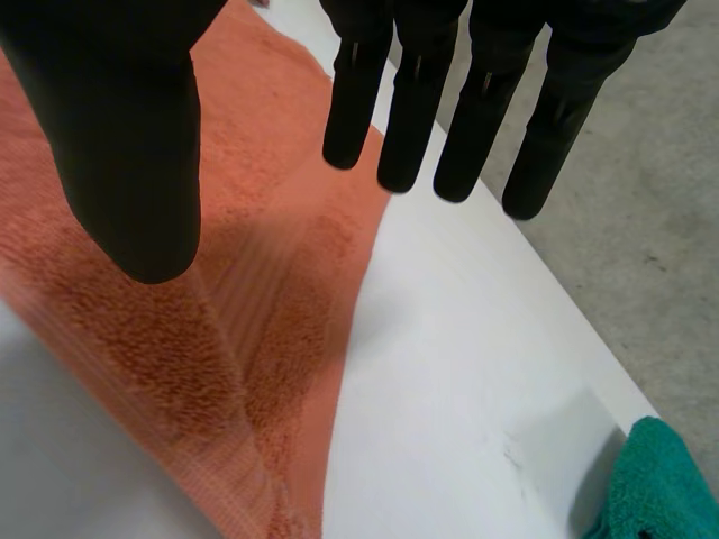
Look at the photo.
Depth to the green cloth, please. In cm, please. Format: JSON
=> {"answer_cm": 28.5}
